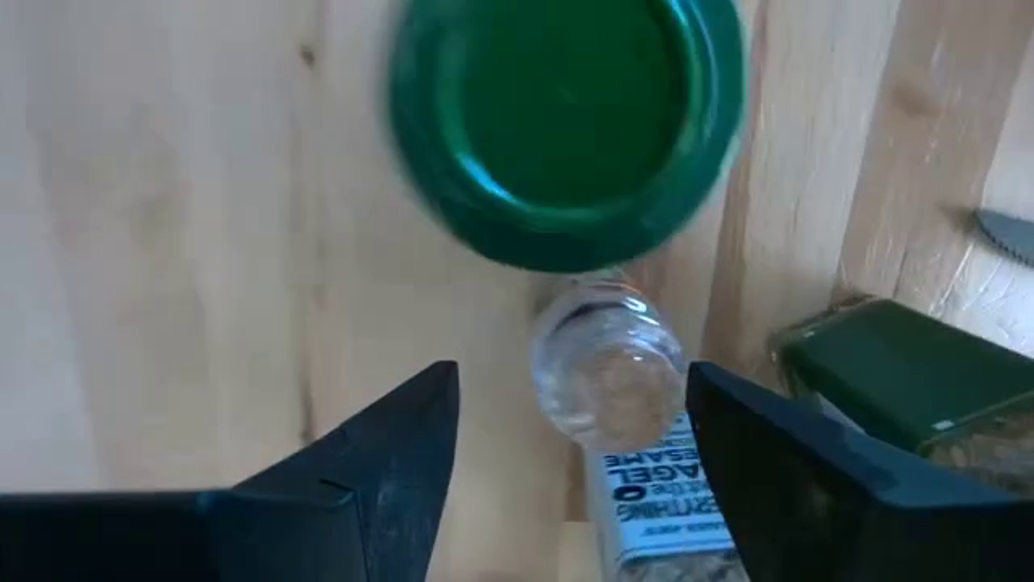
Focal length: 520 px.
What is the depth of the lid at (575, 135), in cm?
6.5
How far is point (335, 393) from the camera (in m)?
0.19
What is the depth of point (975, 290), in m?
0.19
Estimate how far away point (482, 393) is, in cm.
19.4
